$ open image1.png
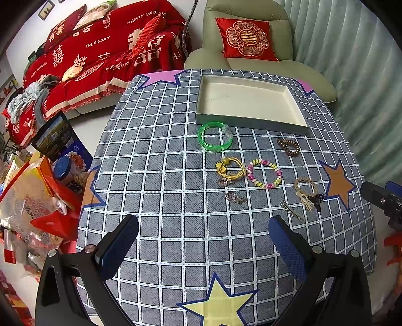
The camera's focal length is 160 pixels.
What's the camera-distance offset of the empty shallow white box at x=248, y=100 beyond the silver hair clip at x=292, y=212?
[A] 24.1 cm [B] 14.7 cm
B

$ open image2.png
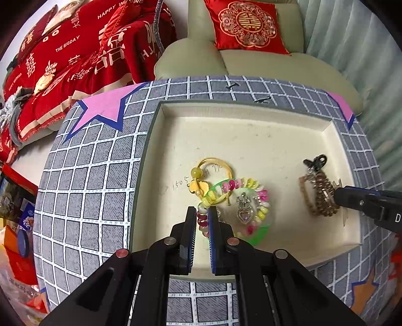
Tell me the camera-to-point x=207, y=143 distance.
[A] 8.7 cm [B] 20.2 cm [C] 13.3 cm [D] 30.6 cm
B

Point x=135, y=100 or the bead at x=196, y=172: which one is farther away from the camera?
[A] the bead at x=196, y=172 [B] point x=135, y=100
B

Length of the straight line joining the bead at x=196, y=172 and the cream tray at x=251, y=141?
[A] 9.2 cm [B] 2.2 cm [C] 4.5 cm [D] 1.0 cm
A

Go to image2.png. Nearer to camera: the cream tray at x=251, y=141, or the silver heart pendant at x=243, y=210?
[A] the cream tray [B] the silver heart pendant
B

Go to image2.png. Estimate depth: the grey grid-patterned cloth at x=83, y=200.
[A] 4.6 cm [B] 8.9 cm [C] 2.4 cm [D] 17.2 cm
D

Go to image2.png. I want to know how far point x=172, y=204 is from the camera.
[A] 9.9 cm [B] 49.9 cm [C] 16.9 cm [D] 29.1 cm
C

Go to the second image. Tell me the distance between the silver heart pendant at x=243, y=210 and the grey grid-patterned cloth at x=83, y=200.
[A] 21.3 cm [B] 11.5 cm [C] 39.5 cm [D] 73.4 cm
A

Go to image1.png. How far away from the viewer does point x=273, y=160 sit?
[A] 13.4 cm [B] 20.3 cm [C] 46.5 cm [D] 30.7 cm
D

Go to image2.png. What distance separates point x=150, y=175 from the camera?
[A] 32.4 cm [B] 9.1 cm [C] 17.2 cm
C

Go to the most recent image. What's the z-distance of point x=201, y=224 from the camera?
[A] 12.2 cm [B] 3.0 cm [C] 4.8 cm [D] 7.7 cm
A

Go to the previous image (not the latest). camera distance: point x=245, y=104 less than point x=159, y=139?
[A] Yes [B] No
B

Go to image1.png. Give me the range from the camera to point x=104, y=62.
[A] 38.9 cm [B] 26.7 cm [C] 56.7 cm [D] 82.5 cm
D

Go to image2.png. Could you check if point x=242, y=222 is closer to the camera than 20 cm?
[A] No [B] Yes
B

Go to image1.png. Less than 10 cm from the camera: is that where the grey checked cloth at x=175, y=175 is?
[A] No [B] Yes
A

